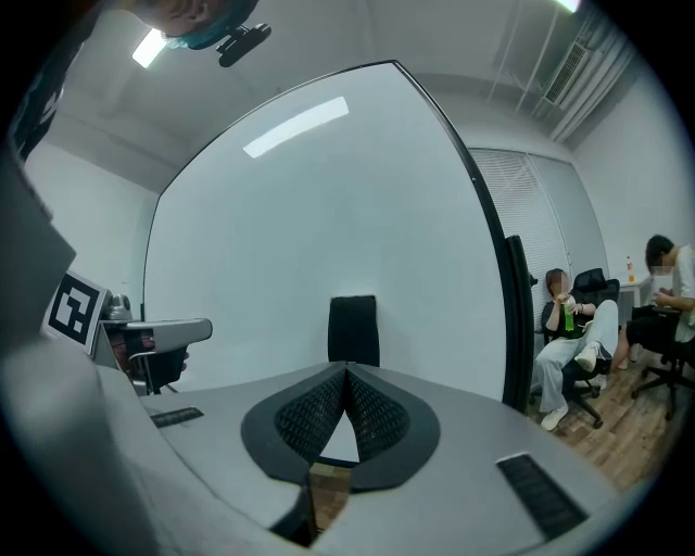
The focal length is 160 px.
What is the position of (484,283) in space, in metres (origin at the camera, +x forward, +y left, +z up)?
(0.162, -0.162, -0.009)

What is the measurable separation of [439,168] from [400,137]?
0.085 metres

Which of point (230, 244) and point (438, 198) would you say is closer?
point (438, 198)

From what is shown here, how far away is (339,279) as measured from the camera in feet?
0.683

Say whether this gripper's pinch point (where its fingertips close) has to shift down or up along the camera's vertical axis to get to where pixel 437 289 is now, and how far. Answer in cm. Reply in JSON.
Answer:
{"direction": "up", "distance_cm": 3.8}

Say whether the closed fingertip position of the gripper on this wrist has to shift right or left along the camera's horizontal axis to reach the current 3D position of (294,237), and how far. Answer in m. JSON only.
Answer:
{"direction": "left", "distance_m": 0.072}

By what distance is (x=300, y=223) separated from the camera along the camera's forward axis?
0.233 m

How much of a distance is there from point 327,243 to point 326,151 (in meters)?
0.169

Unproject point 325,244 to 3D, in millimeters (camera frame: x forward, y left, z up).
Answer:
(218, 31, 43)

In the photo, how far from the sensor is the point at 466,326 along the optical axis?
0.163 meters

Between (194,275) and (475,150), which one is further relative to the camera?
(475,150)

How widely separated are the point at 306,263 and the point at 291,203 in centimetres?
10.5

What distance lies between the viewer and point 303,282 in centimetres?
22.1

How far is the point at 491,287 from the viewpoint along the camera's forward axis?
15.9cm

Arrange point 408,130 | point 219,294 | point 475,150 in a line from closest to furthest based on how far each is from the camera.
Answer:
point 408,130 → point 219,294 → point 475,150

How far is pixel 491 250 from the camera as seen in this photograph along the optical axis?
16.2cm

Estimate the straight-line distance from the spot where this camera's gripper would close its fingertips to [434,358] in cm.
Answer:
13.3

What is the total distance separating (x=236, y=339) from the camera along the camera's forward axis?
0.805 ft

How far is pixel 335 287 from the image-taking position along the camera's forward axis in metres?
0.209

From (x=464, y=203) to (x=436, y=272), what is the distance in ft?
0.327

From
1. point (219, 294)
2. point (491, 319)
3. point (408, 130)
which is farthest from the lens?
point (219, 294)

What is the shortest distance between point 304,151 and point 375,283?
266mm

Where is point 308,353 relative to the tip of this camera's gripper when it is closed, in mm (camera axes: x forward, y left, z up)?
(103, 47, -52)

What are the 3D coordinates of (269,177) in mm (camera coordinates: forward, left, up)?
(263, 147, 186)

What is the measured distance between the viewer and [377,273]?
0.646 ft

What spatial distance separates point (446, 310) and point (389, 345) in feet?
0.261

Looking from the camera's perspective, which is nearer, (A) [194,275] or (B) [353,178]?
(B) [353,178]
